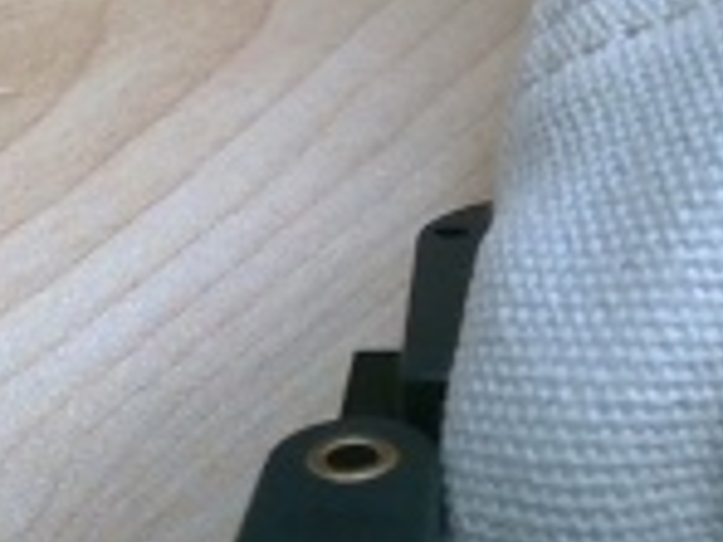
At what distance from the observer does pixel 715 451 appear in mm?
72

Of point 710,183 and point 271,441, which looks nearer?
point 710,183

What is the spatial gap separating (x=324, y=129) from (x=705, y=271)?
118 millimetres

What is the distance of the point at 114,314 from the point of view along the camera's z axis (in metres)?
0.161

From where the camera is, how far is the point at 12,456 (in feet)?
0.486

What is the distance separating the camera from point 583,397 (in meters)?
0.076

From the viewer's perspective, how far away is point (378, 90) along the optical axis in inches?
7.50

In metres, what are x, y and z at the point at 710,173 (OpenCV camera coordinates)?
(0.025, -0.007, 0.075)

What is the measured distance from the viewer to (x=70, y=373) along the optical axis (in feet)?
0.510

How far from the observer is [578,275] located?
0.079m

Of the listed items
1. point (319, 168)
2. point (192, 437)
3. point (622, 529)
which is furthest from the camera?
point (319, 168)

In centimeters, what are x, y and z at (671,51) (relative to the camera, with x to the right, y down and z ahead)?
(2.4, -1.7, 7.9)

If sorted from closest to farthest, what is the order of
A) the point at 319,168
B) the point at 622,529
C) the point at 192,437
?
the point at 622,529, the point at 192,437, the point at 319,168

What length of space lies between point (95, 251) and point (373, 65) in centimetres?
6.0

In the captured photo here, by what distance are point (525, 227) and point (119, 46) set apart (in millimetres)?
122

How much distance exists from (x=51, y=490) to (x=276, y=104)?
7.5 cm

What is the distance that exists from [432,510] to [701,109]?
35 mm

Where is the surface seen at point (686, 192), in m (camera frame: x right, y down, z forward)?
(0.024, -0.006, 0.075)

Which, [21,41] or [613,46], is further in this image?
[21,41]

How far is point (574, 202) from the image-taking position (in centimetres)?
8.1

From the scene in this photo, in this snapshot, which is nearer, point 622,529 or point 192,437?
point 622,529

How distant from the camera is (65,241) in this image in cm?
16.7
